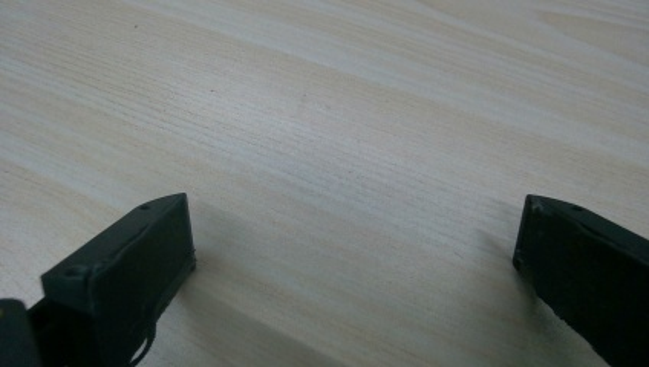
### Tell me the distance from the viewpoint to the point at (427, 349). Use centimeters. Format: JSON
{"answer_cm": 8.7}

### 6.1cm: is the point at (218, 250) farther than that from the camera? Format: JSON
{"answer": true}

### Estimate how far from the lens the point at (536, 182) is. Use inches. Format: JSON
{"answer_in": 4.3}

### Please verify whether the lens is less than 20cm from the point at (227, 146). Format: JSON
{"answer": true}

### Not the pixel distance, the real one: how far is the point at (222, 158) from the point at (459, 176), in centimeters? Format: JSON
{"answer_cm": 8.0}

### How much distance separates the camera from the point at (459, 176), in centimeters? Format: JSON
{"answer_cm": 11.0}

